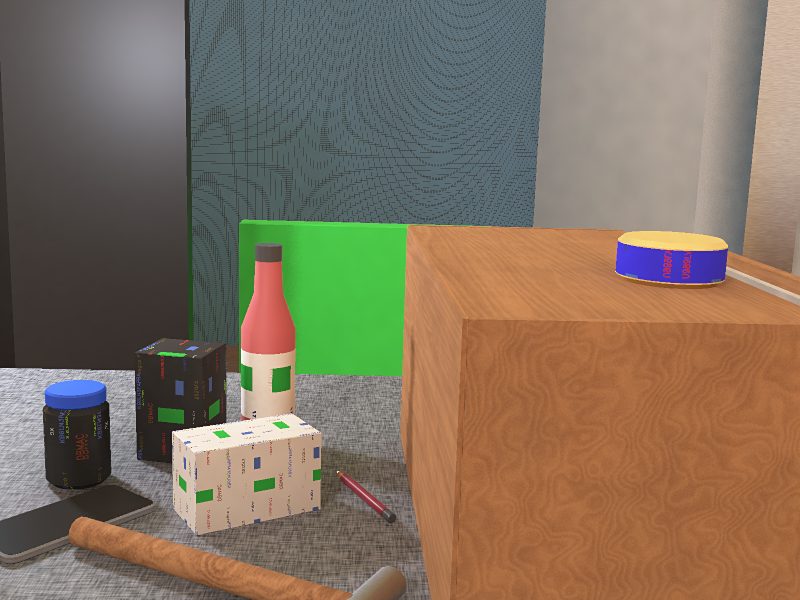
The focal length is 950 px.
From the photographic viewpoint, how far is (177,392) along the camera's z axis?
1.000 meters

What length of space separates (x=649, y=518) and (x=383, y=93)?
12.060 ft

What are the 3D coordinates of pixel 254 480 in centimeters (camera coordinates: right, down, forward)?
(-13.3, 16.5, 86.8)

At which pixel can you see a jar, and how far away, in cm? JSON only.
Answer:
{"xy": [76, 434], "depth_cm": 92.4}

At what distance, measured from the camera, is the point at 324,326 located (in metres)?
2.841

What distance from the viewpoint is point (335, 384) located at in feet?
4.363

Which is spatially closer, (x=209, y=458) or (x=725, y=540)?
(x=725, y=540)

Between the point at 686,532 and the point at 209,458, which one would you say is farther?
the point at 209,458

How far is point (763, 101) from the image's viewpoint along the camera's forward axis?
3.216m

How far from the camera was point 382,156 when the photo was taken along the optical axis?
419.7cm

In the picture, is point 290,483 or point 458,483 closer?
point 458,483

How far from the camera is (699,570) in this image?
636mm

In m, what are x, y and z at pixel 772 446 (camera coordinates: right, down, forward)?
(0.245, 0.096, 0.622)

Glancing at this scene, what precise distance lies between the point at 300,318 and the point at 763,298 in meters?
2.211

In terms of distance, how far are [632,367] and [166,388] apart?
0.562 metres

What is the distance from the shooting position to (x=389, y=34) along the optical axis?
4.105 metres

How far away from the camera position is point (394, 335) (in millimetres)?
2854

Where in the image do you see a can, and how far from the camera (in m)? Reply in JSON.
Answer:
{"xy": [671, 259], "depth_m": 0.719}

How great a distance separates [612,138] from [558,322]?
12.474ft
